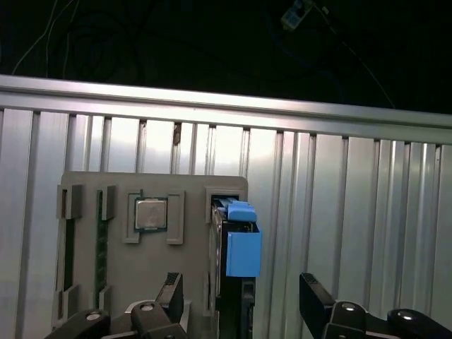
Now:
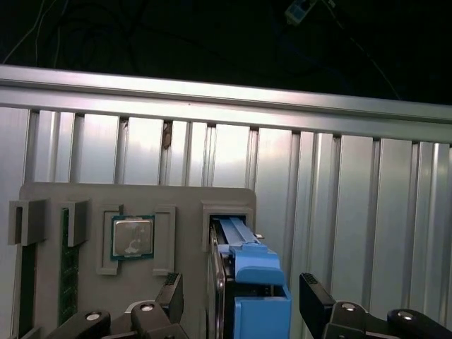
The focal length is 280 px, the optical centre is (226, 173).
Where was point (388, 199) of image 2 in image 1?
[355, 186]
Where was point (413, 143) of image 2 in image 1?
[375, 140]
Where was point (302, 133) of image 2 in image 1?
[285, 132]
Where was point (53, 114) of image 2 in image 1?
[87, 117]
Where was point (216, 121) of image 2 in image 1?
[216, 123]
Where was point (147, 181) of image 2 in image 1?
[162, 171]
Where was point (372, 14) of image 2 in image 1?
[364, 20]
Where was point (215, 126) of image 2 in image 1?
[215, 127]
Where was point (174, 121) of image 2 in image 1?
[183, 123]
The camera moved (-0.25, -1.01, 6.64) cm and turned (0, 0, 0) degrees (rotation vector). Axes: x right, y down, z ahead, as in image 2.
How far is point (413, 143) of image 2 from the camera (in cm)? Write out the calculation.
Match in image 1: (375, 140)
Lens distortion: small
Corrected for the turn = (375, 140) rotated by (0, 0, 0) degrees = (375, 140)
Parallax in x = 375 − 413 = -38 px
Pixels from centre = 375 − 226 = 149 px
Depth = (focal length × move right − pixels from centre × move ahead) / parallax = (280 × (-0.25) − 149 × 6.64) / (-38) = (-70 − 989.36) / (-38) = -1059.36 / (-38) = 27.9 cm
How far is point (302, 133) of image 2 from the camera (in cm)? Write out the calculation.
Match in image 1: (285, 132)
Lens distortion: small
Corrected for the turn = (285, 132) rotated by (0, 0, 0) degrees = (285, 132)
Parallax in x = 285 − 302 = -17 px
Pixels from centre = 285 − 226 = 59 px
Depth = (focal length × move right − pixels from centre × move ahead) / parallax = (280 × (-0.25) − 59 × 6.64) / (-17) = (-70 − 391.76) / (-17) = -461.76 / (-17) = 27.2 cm
